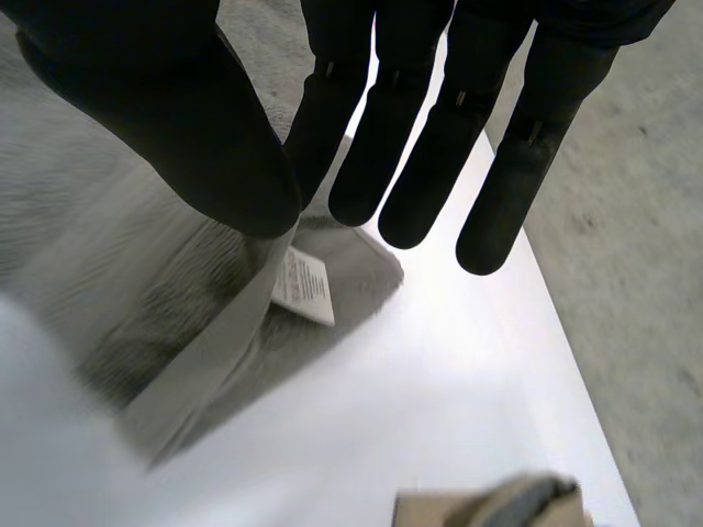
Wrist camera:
(1) Determine whether the table @ 417,383 is positioned at a distance of less than 10 centimeters from the camera. Return a boolean.
Solution: False
(2) How far does the table @ 417,383 sit from the spot at 135,183? Use centimetres.
Solution: Around 22.8 centimeters.
(3) Distance from the spot at 414,359 to the spot at 103,503? Use centimetres.
Solution: Around 21.6 centimeters.
(4) How far back from the lens is the spot at 414,359? Use centimetres.
Solution: Around 32.5 centimeters.
(5) The spot at 522,371 is how far from the camera? Use centimetres.
Solution: Around 43.8 centimeters.
(6) What is the distance between the camera and the spot at 134,214? Use centimetres.
Solution: Around 21.3 centimeters.
